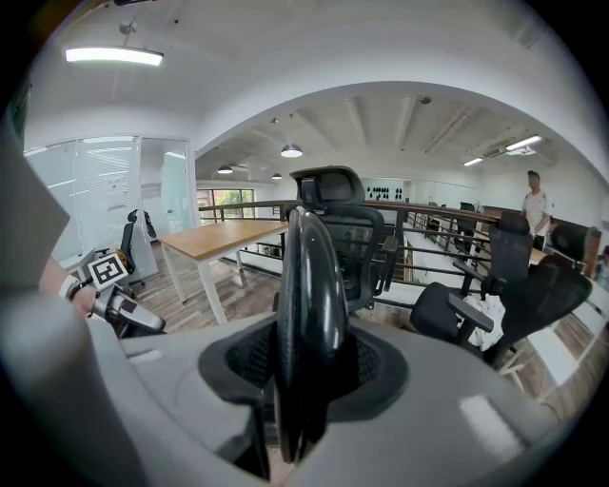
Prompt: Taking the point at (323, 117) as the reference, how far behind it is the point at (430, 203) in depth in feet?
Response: 3.6

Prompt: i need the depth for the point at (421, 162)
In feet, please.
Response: 14.7

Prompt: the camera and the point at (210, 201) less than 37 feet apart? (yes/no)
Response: Yes

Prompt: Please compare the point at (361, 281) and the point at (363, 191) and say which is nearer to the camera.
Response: point at (363, 191)

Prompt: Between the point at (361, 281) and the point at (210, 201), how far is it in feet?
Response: 21.3

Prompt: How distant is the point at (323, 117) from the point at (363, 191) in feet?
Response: 15.7

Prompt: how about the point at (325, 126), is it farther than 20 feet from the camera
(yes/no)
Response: No

